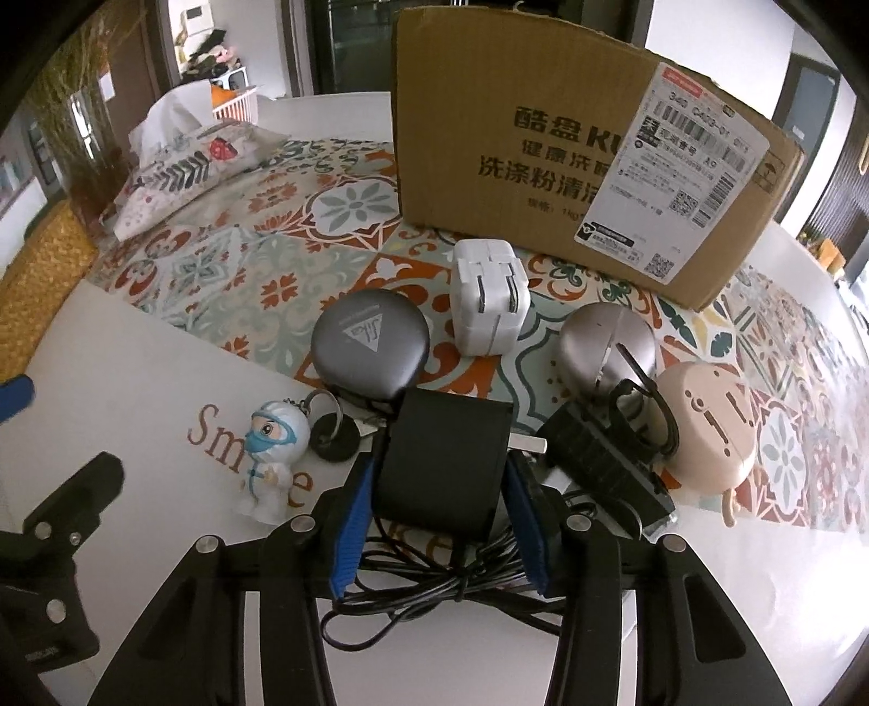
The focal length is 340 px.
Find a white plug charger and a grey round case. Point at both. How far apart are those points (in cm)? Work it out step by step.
White plug charger: at (489, 304), depth ~ 13.2 cm
Grey round case: at (370, 342), depth ~ 13.9 cm
Offset in the image plane ~ 5.1 cm
Depth offset = 13.9 - 13.2 = 0.7 cm
Total distance = sqrt(offset in the image plane**2 + depth offset**2) = sqrt(5.1**2 + 0.7**2) = 5.1 cm
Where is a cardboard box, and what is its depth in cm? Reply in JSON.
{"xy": [543, 152], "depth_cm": 14.5}
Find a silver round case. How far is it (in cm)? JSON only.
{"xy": [606, 342], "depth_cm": 14.1}
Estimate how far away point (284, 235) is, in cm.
22.1
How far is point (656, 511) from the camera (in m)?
0.102
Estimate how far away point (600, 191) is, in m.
0.153
